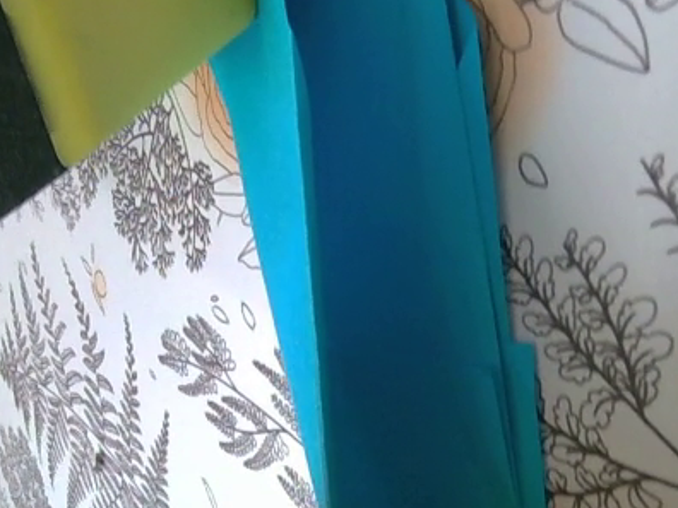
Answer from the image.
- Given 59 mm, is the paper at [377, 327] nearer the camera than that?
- Nope
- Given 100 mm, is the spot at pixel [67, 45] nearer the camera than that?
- Yep
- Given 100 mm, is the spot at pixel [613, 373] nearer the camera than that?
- Yep
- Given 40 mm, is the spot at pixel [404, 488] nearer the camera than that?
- Nope
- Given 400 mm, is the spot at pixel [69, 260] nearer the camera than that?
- Yep
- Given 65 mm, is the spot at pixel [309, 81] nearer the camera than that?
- Nope
